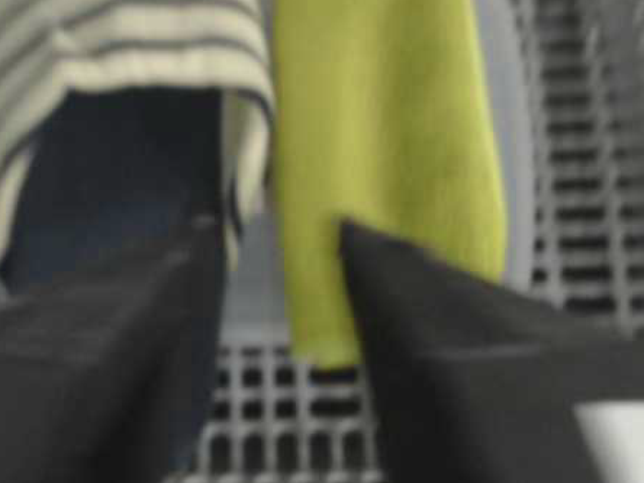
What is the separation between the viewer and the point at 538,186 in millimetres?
423

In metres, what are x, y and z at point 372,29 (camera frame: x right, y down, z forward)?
(0.019, -0.080, 0.344)

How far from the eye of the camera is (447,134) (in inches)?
12.92

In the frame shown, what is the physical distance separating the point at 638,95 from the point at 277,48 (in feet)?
0.575

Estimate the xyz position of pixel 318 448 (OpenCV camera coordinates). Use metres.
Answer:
(-0.002, 0.091, 0.409)

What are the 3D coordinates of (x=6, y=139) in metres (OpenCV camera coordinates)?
(-0.113, -0.036, 0.325)

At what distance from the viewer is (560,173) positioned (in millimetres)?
423

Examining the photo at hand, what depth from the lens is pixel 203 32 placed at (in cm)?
32.3

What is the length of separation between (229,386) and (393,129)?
0.144 metres

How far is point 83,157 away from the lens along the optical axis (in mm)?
356

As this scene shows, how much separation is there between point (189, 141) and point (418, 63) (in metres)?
0.094

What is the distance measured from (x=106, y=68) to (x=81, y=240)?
7.2 centimetres

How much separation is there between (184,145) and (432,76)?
100mm

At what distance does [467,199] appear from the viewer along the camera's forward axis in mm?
318

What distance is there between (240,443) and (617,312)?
0.575ft

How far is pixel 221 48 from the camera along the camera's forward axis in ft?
1.056

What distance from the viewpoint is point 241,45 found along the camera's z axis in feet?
1.070

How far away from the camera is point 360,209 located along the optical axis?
0.328 metres
